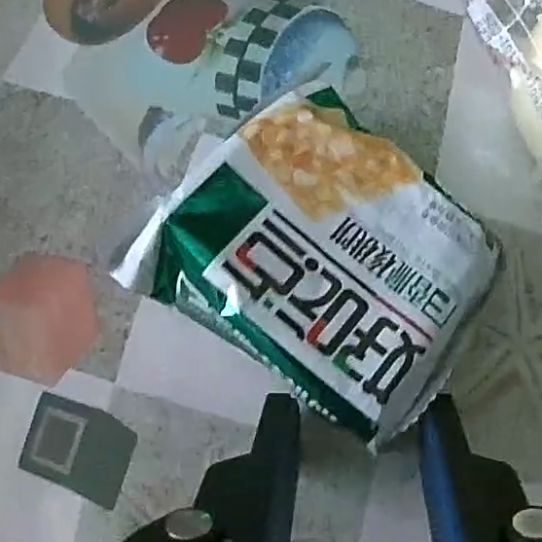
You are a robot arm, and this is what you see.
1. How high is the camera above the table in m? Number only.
0.133
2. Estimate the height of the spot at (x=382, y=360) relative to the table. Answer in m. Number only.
0.025
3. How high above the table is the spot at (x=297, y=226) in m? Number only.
0.027
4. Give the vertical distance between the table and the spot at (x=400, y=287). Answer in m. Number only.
0.026
